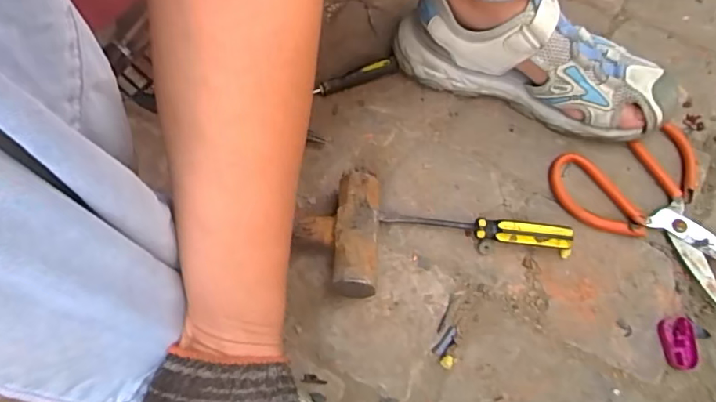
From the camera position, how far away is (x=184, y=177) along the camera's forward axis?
0.875 ft

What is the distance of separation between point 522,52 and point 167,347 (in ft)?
1.187

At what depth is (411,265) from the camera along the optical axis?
45.3 centimetres

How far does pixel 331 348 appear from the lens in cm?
42.2

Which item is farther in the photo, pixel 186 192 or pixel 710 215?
pixel 710 215

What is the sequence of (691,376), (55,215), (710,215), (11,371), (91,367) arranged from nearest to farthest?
(55,215), (11,371), (91,367), (691,376), (710,215)

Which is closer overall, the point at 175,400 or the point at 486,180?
the point at 175,400

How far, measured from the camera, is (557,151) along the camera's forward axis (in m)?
0.495

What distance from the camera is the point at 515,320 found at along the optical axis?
17.06 inches

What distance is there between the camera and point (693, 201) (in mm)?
460

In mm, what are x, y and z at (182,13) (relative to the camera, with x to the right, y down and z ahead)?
(-78, -83, 236)

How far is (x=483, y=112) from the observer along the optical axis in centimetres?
52.3

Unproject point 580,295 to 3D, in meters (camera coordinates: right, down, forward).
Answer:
(0.189, 0.080, 0.437)

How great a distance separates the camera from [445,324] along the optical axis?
43.3 centimetres

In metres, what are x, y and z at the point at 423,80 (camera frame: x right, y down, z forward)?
(0.065, -0.120, 0.519)

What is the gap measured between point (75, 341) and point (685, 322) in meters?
0.431

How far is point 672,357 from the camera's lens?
0.410 m

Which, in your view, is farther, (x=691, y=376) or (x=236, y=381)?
(x=691, y=376)

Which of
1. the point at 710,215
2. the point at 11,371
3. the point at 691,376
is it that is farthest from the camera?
the point at 710,215

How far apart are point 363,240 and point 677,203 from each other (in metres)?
0.283

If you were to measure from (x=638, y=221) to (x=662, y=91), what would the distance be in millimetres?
121

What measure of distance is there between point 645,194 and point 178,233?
0.402 metres

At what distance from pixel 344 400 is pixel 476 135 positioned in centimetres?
27.2
